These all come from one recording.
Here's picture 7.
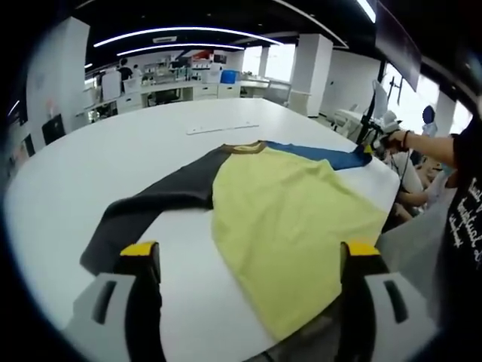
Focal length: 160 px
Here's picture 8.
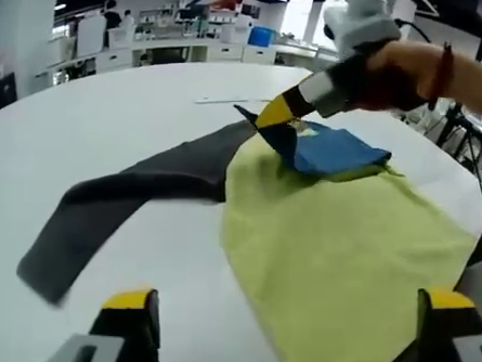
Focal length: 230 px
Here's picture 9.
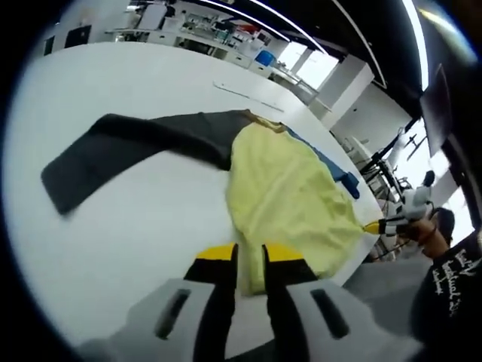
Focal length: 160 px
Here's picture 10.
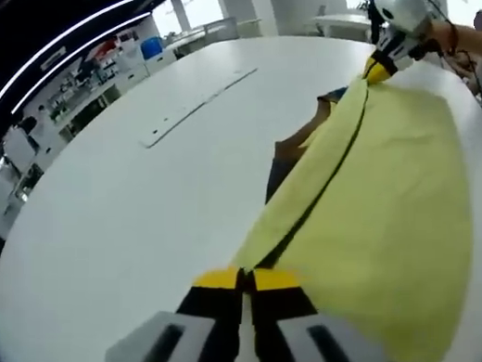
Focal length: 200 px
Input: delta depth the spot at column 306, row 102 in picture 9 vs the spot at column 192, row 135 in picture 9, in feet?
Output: 7.4
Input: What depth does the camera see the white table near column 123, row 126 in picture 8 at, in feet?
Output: 1.3
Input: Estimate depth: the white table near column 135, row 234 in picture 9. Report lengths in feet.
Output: 0.4
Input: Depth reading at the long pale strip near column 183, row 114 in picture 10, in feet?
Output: 1.0
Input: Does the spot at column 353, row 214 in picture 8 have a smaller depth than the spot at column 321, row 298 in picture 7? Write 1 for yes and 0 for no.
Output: 0
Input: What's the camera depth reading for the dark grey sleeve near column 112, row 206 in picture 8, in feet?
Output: 0.8
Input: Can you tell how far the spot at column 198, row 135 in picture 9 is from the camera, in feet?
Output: 0.7
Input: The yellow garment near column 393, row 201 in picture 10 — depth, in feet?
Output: 0.4
